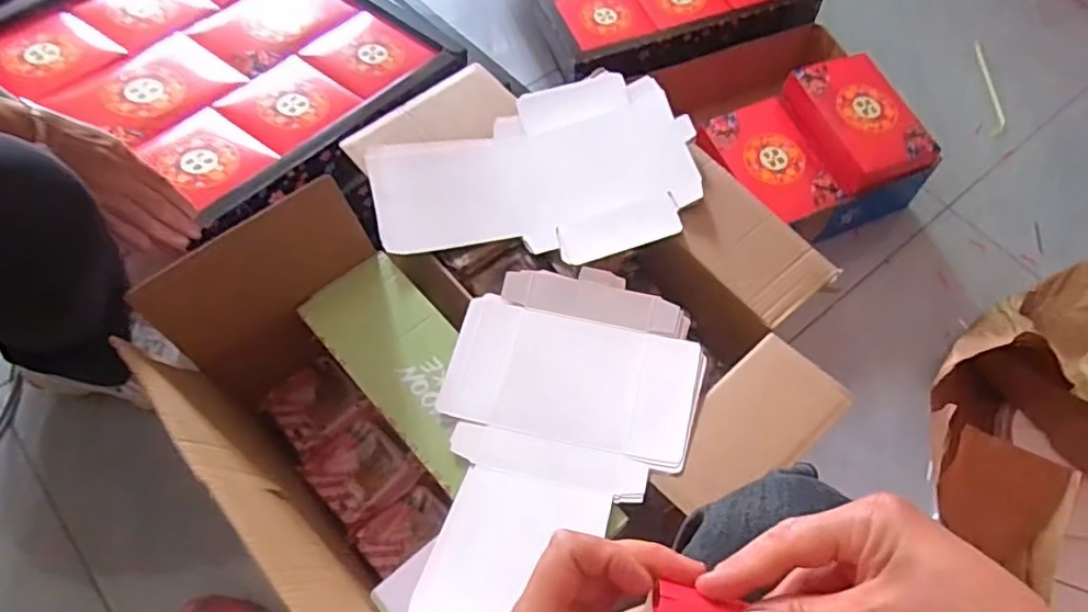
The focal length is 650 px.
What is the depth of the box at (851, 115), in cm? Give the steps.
Edges: (816, 62), (896, 179)
Real size ≈ 20.0 cm
Size in pixels = √((896 − 816)² + (179 − 62)²) = 142 px
Depth = focal length × real size / size in pixels = 650 × 20.0 / 142 = 91.5 cm
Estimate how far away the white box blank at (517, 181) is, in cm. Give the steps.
Edges: (378, 226), (694, 135)
Real size ≈ 36.6 cm
Size in pixels = √((694 − 378)² + (226 − 135)²) = 329 px
Depth = focal length × real size / size in pixels = 650 × 36.6 / 329 = 72.3 cm
